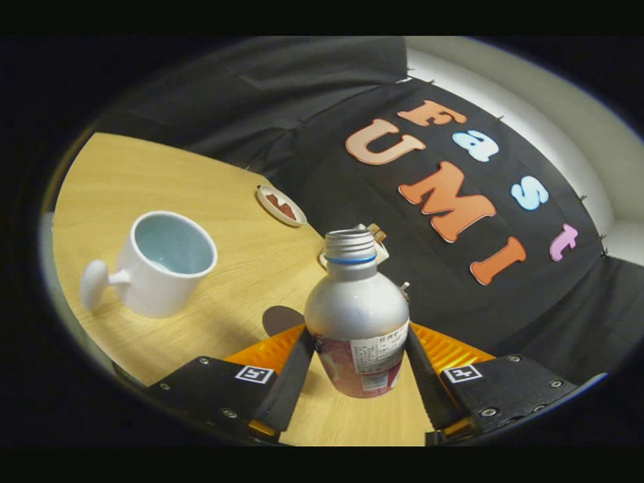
point x=289, y=326 / the silver bottle at x=357, y=316 distance - 10.6in.
point x=282, y=361 observed depth - 3.7in.
point x=336, y=279 to point x=372, y=382 dist - 3.7in.
point x=336, y=279 depth - 4.7in.
spatial distance point x=282, y=361 to point x=343, y=290 - 2.2in.
